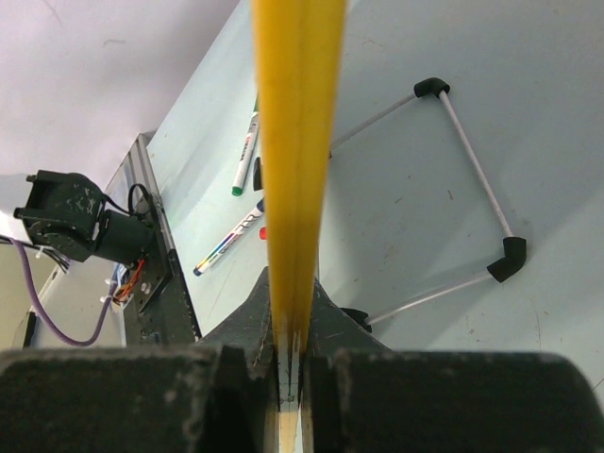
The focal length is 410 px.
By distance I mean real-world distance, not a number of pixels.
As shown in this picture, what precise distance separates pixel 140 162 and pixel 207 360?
73.4cm

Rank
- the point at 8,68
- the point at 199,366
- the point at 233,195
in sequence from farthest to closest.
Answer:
the point at 8,68, the point at 233,195, the point at 199,366

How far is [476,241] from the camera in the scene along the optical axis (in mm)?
230

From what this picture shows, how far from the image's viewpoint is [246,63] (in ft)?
1.756

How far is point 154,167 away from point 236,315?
23.99 inches

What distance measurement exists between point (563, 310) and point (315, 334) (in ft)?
0.522

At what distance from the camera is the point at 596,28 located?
0.737 feet

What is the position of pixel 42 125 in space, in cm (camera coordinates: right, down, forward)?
(-45.2, -17.7, 69.2)

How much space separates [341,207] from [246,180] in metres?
0.149

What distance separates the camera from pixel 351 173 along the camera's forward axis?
320 mm

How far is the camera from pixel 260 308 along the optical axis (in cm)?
9.9

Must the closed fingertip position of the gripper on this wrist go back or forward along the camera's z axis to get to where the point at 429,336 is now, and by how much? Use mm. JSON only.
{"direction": "forward", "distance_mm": 80}

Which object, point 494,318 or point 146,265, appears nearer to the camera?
point 494,318

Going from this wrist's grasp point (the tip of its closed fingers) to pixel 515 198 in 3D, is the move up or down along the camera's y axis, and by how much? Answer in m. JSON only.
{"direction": "up", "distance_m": 0.033}

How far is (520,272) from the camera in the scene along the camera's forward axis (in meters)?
0.208

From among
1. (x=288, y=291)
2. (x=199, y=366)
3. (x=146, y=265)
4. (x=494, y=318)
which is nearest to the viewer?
(x=199, y=366)

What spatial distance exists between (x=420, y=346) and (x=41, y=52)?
71.1 centimetres

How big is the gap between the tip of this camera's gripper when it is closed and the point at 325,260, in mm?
159

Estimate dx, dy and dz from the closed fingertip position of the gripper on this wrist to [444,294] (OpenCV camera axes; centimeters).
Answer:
(8.5, 2.1, 8.3)

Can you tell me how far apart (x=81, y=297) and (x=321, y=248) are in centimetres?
53.8

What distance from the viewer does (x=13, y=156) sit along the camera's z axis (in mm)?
701

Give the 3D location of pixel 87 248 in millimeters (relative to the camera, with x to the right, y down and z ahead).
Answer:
(-251, 26, 467)

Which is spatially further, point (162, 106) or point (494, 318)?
point (162, 106)

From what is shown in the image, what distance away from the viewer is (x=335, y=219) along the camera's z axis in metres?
0.315

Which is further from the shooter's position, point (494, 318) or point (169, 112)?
point (169, 112)

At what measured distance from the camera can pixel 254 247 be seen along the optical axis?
0.378m

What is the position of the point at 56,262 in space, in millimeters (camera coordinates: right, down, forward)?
(-545, 80, 881)
